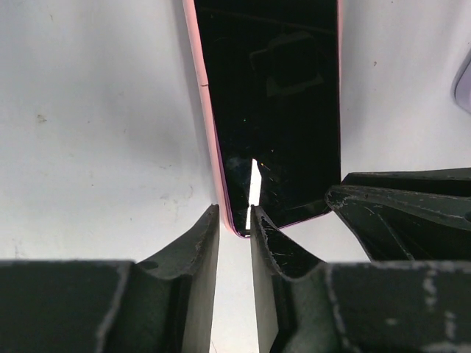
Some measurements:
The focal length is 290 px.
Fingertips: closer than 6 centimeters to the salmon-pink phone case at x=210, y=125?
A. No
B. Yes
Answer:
B. Yes
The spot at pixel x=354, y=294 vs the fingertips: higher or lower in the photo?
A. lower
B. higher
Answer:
A. lower
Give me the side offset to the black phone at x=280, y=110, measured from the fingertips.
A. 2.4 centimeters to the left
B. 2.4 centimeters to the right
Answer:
B. 2.4 centimeters to the right
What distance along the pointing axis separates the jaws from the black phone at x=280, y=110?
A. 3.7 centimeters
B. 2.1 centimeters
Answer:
A. 3.7 centimeters
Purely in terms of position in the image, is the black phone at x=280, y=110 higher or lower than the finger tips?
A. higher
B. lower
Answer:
A. higher
